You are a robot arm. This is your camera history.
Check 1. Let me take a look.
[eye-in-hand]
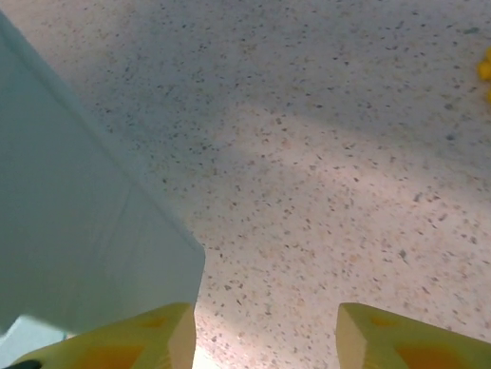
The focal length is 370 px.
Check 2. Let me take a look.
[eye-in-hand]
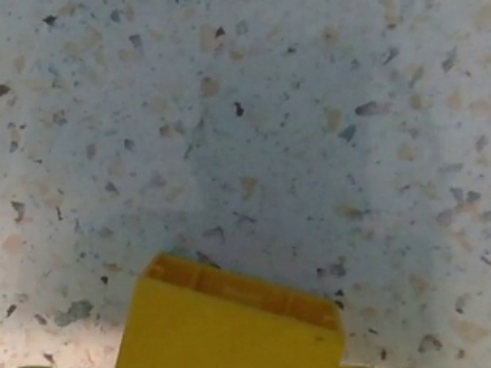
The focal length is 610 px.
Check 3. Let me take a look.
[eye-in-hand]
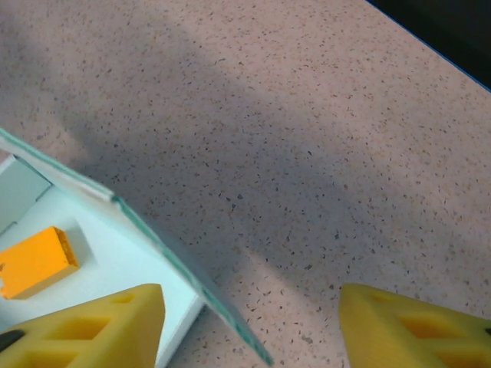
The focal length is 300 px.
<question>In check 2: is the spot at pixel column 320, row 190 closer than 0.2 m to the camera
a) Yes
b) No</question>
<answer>a) Yes</answer>
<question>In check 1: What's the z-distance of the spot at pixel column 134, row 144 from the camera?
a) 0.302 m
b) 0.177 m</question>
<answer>a) 0.302 m</answer>
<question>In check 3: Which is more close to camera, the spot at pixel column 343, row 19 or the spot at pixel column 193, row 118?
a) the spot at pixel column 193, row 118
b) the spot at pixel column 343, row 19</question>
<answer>a) the spot at pixel column 193, row 118</answer>
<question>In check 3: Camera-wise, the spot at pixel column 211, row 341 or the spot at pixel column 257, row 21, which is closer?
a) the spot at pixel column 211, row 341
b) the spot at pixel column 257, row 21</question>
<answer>a) the spot at pixel column 211, row 341</answer>
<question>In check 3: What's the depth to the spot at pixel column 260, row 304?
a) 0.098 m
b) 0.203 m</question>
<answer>b) 0.203 m</answer>
